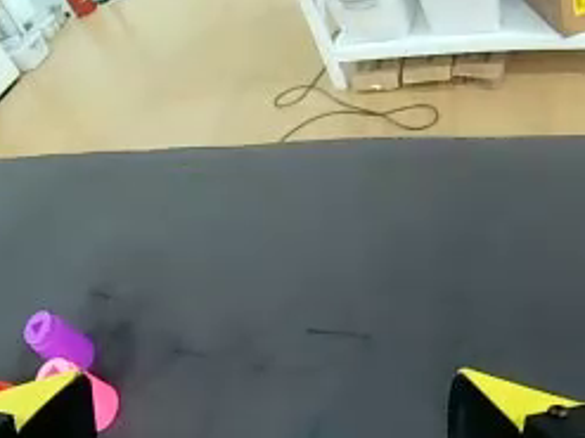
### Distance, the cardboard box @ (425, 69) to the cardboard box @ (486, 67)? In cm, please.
approx. 21.5 centimeters

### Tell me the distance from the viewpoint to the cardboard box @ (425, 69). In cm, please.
approx. 163.0 centimeters

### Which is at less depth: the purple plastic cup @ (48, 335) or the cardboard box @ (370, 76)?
the purple plastic cup

